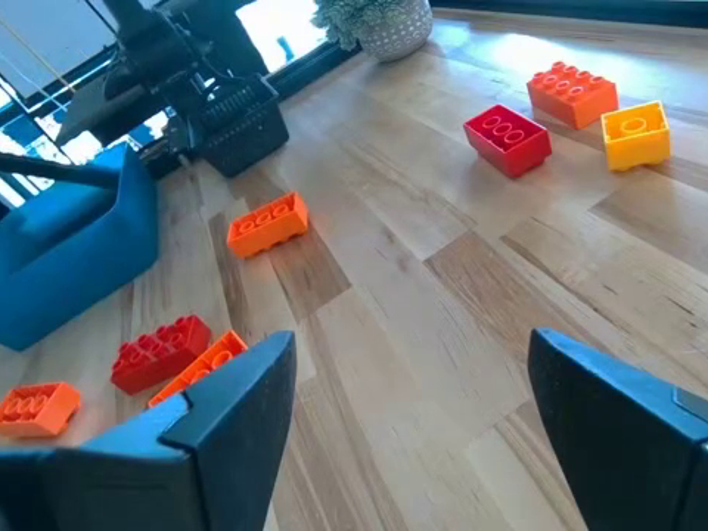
The estimated depth of the surface at (406, 459) from the camera is 21.2 centimeters.
Of the surface at (382, 422) and the surface at (247, 413), the one with the larger depth is the surface at (382, 422).
Between the surface at (499, 381) and the surface at (214, 388), the lens is nearest to the surface at (214, 388).
Between the surface at (247, 413) and the surface at (561, 120), the distance is 33.9 centimeters.
The surface at (612, 105) is at a depth of 32.1 centimeters.
